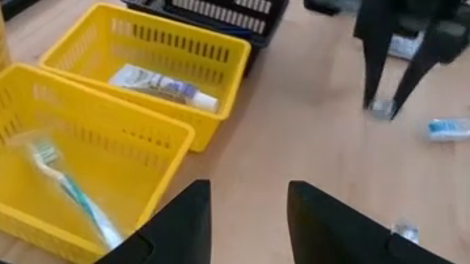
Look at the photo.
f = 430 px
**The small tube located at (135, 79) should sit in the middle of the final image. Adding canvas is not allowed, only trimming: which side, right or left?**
Right.

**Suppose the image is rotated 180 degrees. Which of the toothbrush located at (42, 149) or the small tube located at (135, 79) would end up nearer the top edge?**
The toothbrush.

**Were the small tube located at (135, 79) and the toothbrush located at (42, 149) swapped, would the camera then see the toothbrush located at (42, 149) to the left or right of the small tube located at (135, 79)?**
Right.

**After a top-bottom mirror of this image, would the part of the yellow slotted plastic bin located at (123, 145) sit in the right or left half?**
Left.

